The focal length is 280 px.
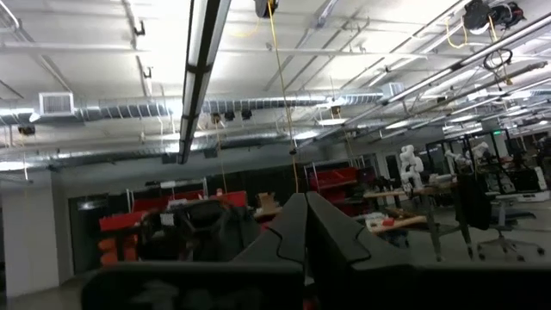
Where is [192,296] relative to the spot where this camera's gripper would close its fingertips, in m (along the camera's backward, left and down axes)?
(0.074, 0.021, 0.000)

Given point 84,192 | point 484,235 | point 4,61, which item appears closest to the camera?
point 4,61

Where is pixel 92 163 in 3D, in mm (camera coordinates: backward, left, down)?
(-5124, 3418, 125)

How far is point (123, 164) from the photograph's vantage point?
521.0 centimetres

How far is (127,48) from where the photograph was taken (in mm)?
2702

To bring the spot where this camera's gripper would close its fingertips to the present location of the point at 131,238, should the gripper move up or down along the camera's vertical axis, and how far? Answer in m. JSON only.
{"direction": "down", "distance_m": 0.672}

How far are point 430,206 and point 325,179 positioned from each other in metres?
1.905

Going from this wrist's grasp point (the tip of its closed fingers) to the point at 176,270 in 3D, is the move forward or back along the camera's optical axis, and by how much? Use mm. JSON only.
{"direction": "back", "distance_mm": 75}

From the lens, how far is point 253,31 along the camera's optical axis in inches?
117.20

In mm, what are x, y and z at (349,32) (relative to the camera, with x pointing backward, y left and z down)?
(-3317, -878, -1486)

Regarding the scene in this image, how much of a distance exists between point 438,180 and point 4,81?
5.405 meters

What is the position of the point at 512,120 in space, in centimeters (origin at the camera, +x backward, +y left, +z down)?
(-515.2, -441.6, -67.9)

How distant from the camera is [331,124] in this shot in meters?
5.467

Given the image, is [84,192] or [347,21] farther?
[84,192]

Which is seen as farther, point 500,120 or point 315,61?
point 500,120

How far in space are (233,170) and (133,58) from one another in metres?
2.674

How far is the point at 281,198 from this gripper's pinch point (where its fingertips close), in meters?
5.091

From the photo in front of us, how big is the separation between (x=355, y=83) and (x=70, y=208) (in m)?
5.624

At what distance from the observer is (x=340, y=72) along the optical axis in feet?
13.844

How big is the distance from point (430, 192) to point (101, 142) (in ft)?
16.737

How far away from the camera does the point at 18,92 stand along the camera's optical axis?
323.3 cm

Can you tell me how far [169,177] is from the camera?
5201 mm

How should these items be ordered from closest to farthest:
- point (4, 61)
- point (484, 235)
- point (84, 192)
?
point (4, 61), point (484, 235), point (84, 192)

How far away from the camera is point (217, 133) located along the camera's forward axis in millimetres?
5112

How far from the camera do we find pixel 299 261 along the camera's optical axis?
0.189 ft

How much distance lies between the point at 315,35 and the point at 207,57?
1785 millimetres

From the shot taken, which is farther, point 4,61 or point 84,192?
point 84,192
